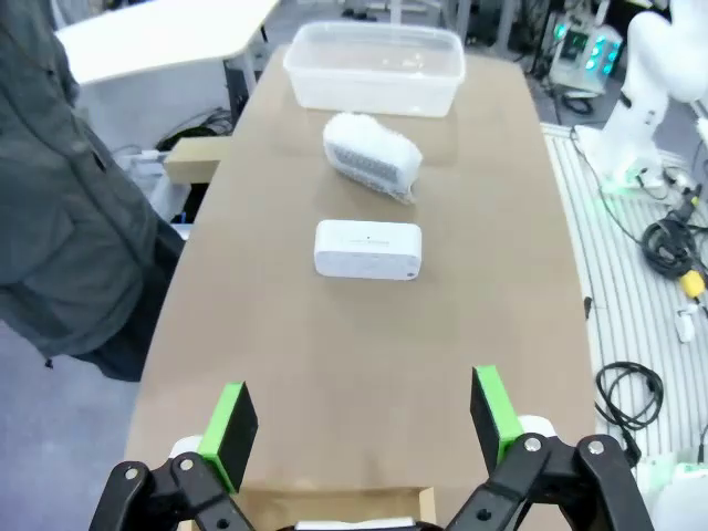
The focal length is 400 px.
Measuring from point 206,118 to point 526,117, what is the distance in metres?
1.931

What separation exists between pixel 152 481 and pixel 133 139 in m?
2.563

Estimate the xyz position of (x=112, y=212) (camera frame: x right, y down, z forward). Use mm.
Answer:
(-378, -91, 537)

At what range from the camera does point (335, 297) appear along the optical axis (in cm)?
53.2

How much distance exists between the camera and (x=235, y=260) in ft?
1.841

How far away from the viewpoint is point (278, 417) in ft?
1.481

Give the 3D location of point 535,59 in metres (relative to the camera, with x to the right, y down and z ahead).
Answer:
(1.079, -1.287, 2.032)

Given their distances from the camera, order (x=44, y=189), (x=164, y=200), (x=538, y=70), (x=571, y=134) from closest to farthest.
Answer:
(x=44, y=189)
(x=571, y=134)
(x=164, y=200)
(x=538, y=70)

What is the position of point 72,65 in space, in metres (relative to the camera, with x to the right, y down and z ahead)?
(-0.931, -0.674, 0.951)

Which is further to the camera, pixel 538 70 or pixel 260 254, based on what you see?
pixel 538 70

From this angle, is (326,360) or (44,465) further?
(44,465)

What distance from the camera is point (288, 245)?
57.4 cm

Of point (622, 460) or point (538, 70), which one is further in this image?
point (538, 70)

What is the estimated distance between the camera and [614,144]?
76.9cm

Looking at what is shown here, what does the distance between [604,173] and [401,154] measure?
0.601 m

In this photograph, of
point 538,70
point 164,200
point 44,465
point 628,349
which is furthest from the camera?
point 538,70

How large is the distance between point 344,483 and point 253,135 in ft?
1.953

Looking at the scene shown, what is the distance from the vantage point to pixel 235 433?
4.31 inches

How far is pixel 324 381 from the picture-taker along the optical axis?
47.4cm

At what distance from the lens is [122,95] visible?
2.391 meters

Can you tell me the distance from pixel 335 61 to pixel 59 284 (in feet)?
2.289

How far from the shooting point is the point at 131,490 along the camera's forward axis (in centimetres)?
7.4

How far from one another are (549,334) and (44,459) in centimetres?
182.0
